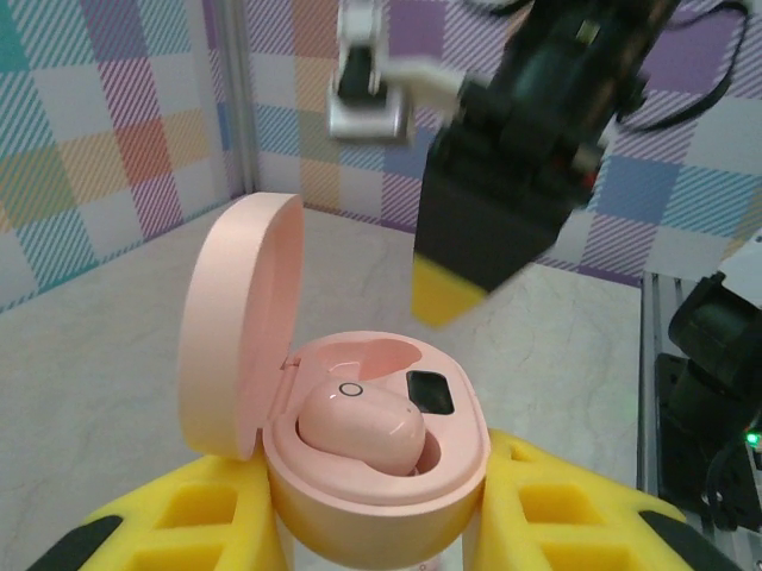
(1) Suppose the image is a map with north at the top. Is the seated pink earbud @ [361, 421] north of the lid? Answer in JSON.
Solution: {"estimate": "no"}
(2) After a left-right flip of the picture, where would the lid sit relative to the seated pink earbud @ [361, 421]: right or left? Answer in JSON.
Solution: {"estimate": "right"}
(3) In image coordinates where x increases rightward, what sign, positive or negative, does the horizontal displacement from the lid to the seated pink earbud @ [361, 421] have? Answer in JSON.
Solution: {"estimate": "positive"}
